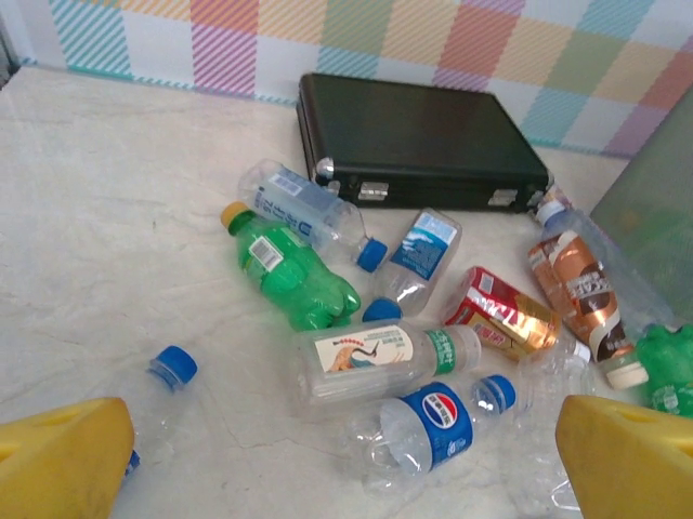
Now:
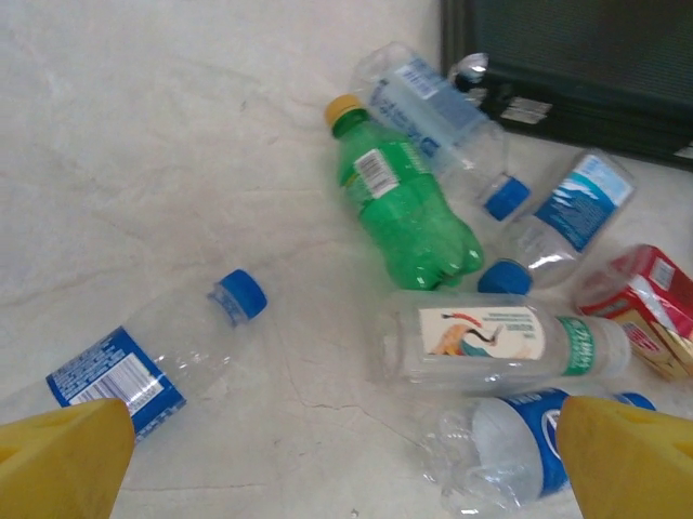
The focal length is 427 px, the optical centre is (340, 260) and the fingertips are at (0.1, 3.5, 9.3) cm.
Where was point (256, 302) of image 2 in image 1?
[188, 368]
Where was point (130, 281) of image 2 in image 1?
[73, 381]
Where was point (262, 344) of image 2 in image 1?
[199, 406]
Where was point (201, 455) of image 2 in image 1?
[157, 512]
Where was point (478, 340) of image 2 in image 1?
[362, 355]
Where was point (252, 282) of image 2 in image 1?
[184, 353]
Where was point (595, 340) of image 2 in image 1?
[452, 340]
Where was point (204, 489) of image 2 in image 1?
out of view
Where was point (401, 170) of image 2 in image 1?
[284, 247]
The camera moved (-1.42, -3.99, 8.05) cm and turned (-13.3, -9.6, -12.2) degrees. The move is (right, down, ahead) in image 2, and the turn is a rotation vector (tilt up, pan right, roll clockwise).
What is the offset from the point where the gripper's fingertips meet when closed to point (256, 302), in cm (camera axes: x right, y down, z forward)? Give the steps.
Same point in image 1: (188, 368)
Lens distortion: small
Corrected for the turn = (188, 368) rotated by (13.3, 9.6, 12.2) degrees = (259, 240)
Parallax in y = 240 - 302 = -62 px
Pixels from centre = 240 - 260 = -20 px
Depth = (focal length * move down - pixels from centre * move ahead) / parallax = (427 * (-3.99) - (-20) * 8.05) / (-62) = (-1703.73 - (-161)) / (-62) = -1542.73 / (-62) = 24.9 cm
Right of the camera = (x - centre x) * depth / focal length = (256 - 340) * 24.9 / 427 = -4.9 cm
Down from the camera = (y - centre y) * depth / focal length = (302 - 260) * 24.9 / 427 = 2.4 cm
Offset = (right, down, depth) - fingertips = (-4.9, 2.4, 24.9) - (0.1, 3.5, 9.3) = (-5.0, -1.1, 15.6) cm
Between the fingers? no
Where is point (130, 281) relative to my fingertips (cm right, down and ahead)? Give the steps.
Same point in image 1: (73, 381)
Lens distortion: small
Corrected for the turn = (73, 381) rotated by (13.3, 9.6, 12.2) degrees = (161, 228)
Parallax in y = 228 - 281 = -53 px
Pixels from centre = 228 - 260 = -32 px
Depth = (focal length * move down - pixels from centre * move ahead) / parallax = (427 * (-3.99) - (-32) * 8.05) / (-53) = (-1703.73 - (-257.6)) / (-53) = -1446.13 / (-53) = 27.3 cm
Right of the camera = (x - centre x) * depth / focal length = (130 - 340) * 27.3 / 427 = -13.4 cm
Down from the camera = (y - centre y) * depth / focal length = (281 - 260) * 27.3 / 427 = 1.3 cm
Offset = (right, down, depth) - fingertips = (-13.4, 1.3, 27.3) - (0.1, 3.5, 9.3) = (-13.5, -2.2, 18.0) cm
Between the fingers? no
